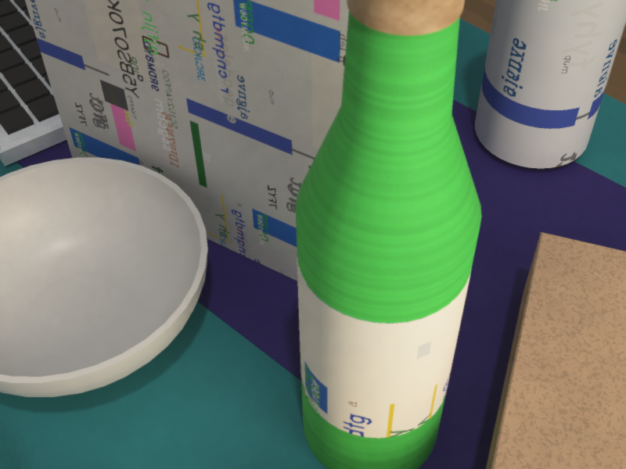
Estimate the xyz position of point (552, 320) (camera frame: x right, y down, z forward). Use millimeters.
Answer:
(100, 36, 354)

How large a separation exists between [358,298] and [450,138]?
58mm

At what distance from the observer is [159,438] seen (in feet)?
1.221

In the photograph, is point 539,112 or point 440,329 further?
point 539,112

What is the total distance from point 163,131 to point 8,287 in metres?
0.111

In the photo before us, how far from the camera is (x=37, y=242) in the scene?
43.2 centimetres

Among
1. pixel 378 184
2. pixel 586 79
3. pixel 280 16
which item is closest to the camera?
pixel 378 184

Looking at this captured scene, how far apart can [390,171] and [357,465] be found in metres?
0.156

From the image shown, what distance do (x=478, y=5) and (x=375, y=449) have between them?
1490 millimetres

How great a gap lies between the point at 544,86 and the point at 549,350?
0.510ft

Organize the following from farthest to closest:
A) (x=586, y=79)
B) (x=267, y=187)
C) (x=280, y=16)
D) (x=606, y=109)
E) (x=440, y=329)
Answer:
(x=606, y=109) > (x=586, y=79) > (x=267, y=187) > (x=280, y=16) > (x=440, y=329)

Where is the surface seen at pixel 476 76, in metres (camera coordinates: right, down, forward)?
(0.105, -0.102, 0.543)

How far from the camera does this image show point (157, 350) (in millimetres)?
362

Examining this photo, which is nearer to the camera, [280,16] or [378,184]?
[378,184]

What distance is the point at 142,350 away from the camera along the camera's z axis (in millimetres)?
350

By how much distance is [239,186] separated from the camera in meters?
0.401

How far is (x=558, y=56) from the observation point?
1.379 ft

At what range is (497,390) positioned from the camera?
38.6 cm

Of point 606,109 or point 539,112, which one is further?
point 606,109

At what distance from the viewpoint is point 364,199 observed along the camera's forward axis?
9.58 inches

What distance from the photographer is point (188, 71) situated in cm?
36.5

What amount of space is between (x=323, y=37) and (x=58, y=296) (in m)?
0.199

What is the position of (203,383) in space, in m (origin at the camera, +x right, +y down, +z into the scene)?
(-0.051, 0.069, 0.391)
